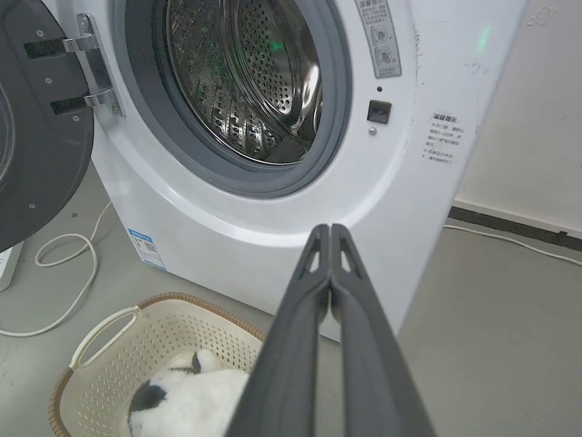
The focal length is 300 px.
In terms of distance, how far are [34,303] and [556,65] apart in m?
1.291

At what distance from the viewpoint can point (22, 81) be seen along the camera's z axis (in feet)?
1.293

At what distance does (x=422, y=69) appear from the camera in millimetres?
242

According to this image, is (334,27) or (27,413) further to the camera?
(27,413)

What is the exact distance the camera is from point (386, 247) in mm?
374

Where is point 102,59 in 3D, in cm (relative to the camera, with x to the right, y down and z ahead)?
(-26.7, -22.6, 43.9)

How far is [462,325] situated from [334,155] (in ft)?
1.709

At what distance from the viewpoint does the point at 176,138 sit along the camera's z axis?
48.7 cm

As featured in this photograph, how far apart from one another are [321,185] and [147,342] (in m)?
0.420

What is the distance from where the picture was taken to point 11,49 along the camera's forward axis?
1.220ft

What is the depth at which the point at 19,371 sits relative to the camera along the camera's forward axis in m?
0.601

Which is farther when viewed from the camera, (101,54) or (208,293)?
(208,293)

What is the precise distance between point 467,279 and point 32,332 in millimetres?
996

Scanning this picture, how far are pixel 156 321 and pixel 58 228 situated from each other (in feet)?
1.975

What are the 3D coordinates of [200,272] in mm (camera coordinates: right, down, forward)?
(-189, 115, 653)

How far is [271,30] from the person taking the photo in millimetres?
637

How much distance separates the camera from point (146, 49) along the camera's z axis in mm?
441

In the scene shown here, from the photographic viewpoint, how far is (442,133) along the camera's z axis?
26.3cm

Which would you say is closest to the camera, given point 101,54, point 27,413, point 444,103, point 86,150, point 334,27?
point 444,103

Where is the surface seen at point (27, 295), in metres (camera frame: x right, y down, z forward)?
(-0.619, 0.181, 0.742)

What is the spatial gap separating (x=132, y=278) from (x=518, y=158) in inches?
40.27

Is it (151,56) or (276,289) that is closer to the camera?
(151,56)

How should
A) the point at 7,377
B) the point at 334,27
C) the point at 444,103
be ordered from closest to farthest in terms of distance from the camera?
the point at 444,103 < the point at 334,27 < the point at 7,377
